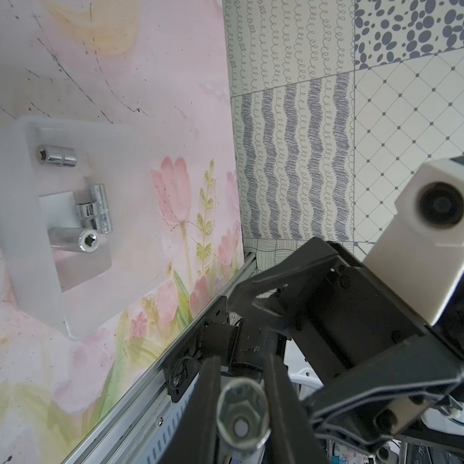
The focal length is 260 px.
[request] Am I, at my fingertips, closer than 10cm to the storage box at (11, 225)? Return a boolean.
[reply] False
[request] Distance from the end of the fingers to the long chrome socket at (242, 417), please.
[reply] About 2.8cm.
